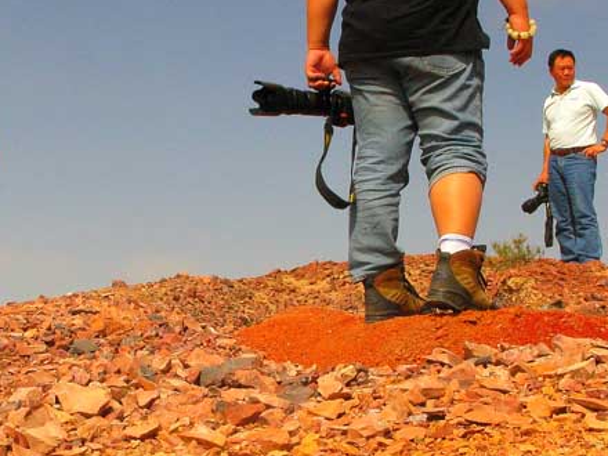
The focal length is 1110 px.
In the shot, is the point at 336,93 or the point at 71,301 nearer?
the point at 336,93

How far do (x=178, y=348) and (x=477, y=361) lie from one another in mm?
1540

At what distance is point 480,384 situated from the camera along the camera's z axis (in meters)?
3.63

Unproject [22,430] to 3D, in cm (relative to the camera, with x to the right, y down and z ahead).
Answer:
(-94, 67, 369)

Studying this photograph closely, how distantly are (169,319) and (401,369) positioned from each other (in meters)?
2.19

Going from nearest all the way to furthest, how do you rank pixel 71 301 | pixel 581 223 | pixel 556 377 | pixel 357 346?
pixel 556 377
pixel 357 346
pixel 71 301
pixel 581 223

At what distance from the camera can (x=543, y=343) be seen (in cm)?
438

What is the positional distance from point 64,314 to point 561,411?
3.50m

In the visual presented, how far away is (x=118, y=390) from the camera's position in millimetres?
4095

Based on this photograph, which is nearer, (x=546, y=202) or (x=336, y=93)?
(x=336, y=93)

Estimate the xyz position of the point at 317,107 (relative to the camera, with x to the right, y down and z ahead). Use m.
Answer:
(0.06, -0.55, 5.17)

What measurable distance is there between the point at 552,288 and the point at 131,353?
359 centimetres

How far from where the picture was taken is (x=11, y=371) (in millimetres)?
4764

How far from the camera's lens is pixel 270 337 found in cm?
518

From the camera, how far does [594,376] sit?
3.66 m

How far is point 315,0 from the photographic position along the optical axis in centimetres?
501

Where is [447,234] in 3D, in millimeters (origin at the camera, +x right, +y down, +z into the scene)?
(619, 29, 4812)

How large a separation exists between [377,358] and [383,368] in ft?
0.53

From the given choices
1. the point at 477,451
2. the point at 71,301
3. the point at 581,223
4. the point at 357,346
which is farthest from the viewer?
the point at 581,223

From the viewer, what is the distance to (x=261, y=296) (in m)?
7.75

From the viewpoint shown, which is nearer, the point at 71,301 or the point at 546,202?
the point at 71,301

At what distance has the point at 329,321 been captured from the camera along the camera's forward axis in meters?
5.25

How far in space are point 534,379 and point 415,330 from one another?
34.8 inches
